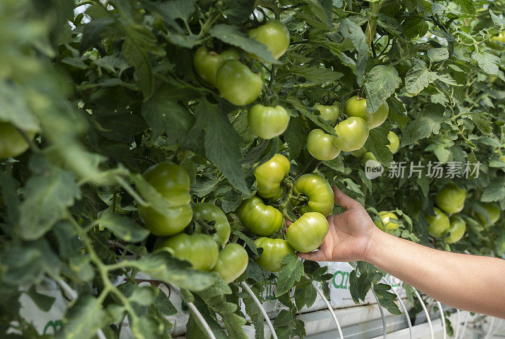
The photo places the green leaf seen at column 222, row 144 at a depth of 81.8 centimeters.
Seen from the camera, point column 334, row 145 lies at a depth of 105.6 centimeters.
Looking through the camera, point column 382, row 75 is about 104.5 centimeters away.
